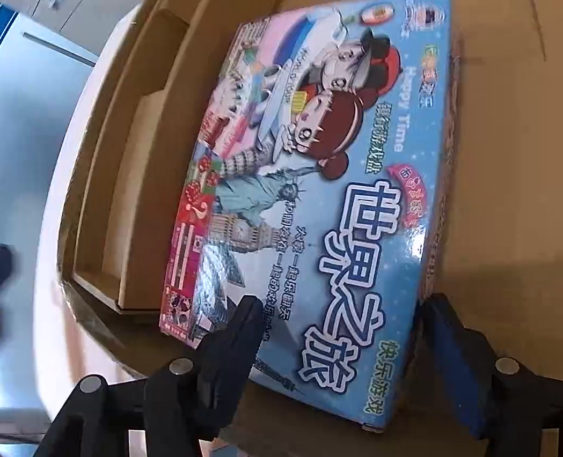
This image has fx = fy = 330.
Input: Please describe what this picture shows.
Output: A black two-fingered gripper is positioned around a colourful, mostly blue box with cartoon characters and Chinese writing, which lies inside a brown cardboard box.
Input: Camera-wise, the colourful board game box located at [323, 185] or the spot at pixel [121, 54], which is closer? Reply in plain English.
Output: For the colourful board game box located at [323, 185] versus the spot at pixel [121, 54], closer to the camera is the colourful board game box located at [323, 185].
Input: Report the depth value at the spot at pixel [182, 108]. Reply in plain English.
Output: The spot at pixel [182, 108] appears at a camera distance of 190 millimeters.
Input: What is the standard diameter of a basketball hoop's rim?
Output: The rim of a standard basketball hoop is 18 inches, or about 46 centimetres, in diameter.
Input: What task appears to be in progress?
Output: Picking up or placing a boxed game.
